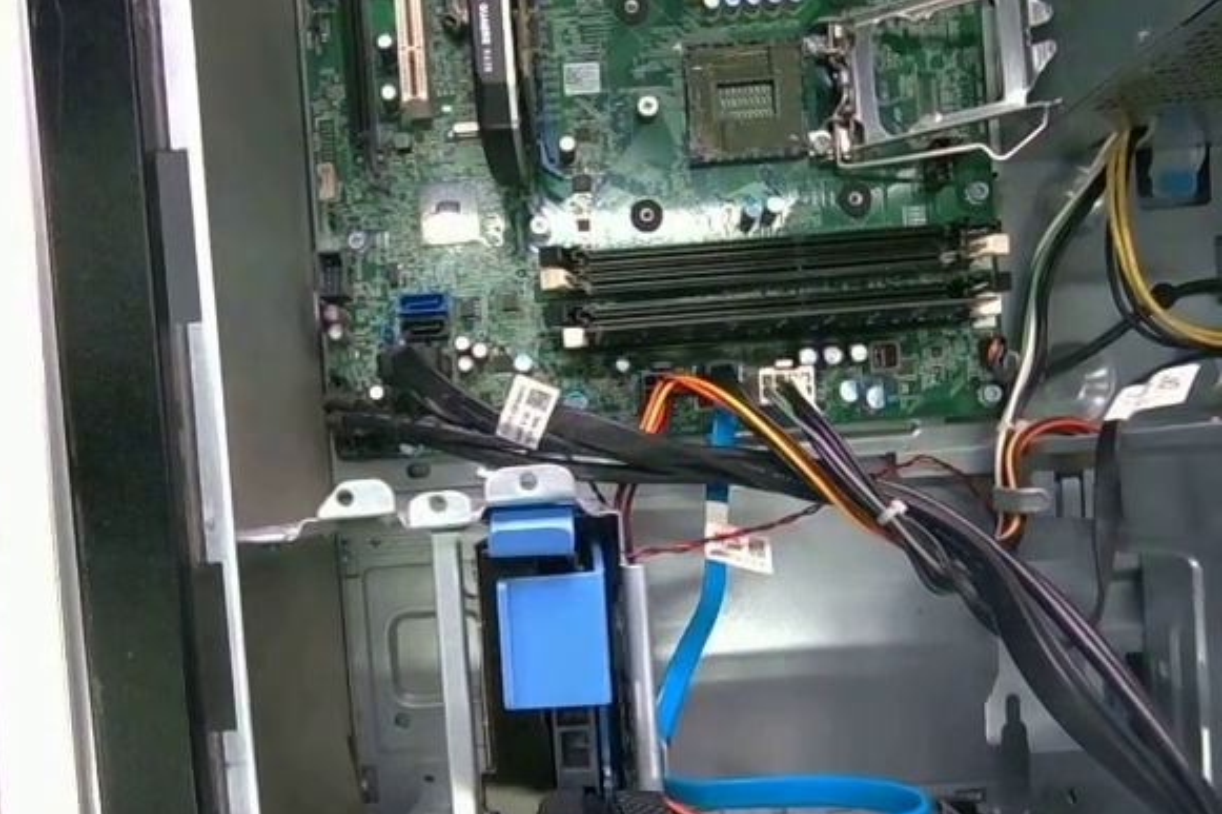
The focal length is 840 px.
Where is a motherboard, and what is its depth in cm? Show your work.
Position in the image: (583, 194)
Opposite edges: (316, 210), (995, 210)
Apparent size = 995 - 316 = 679 px
True size ≈ 24.3 cm
Depth = focal length * true size / apparent size = 840 * 24.3 / 679 = 30.1 cm
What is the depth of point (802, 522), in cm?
31.8
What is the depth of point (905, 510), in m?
0.247
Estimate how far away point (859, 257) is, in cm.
29.1
